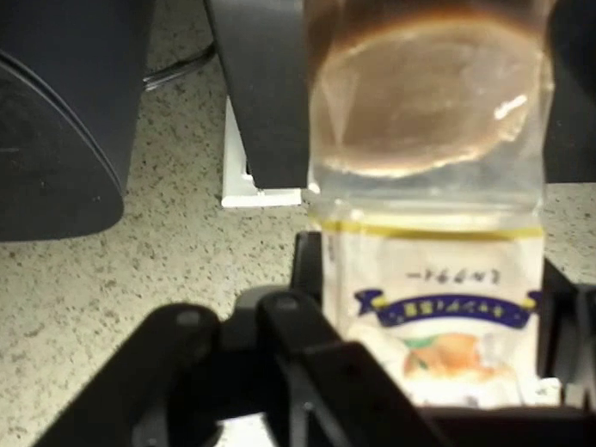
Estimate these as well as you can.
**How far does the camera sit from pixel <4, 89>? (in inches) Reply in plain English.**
13.3 inches from the camera.

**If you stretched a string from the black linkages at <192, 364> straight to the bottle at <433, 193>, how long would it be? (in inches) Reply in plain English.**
My estimate is 2.5 inches.

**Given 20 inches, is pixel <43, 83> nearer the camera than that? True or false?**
true

